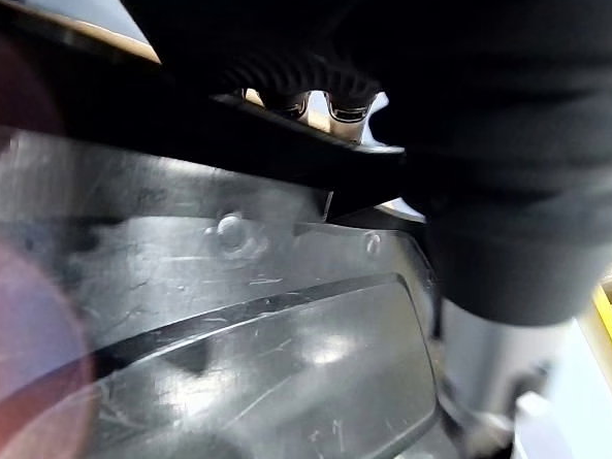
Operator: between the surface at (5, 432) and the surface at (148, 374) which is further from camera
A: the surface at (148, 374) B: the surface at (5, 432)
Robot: A
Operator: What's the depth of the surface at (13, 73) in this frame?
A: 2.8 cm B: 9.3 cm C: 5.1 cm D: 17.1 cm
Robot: B
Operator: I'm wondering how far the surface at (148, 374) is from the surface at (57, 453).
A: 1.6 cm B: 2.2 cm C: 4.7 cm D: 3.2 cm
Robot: D
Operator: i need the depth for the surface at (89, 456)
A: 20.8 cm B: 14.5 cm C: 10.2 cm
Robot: C
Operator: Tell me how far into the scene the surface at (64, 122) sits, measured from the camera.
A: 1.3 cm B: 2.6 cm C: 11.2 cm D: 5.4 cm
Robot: C
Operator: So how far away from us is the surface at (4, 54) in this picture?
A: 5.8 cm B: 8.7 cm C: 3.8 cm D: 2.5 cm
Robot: B
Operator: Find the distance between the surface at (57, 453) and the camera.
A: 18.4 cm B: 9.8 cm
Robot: B
